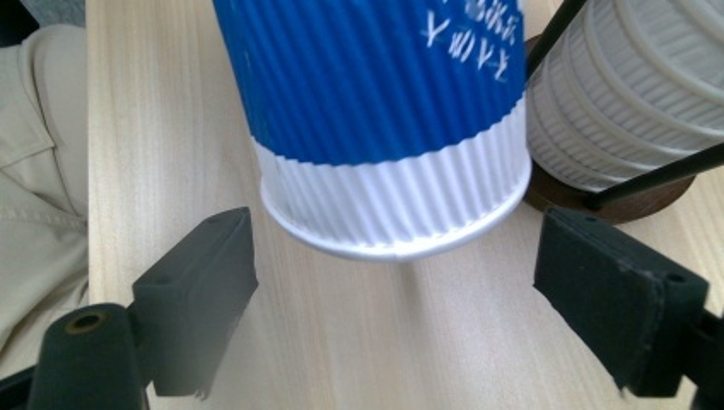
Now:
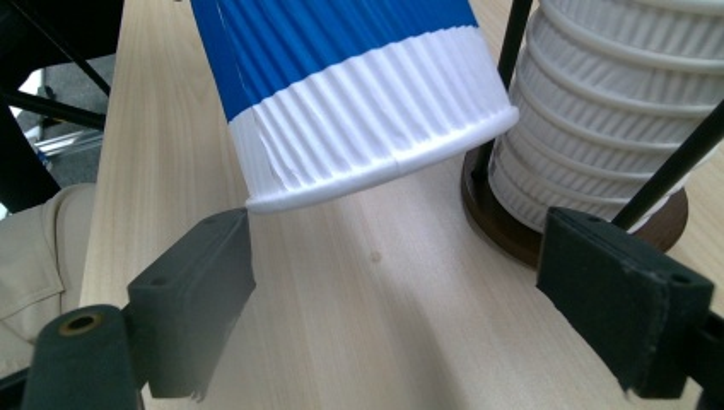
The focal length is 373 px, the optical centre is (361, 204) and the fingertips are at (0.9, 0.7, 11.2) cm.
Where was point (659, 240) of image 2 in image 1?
[658, 198]
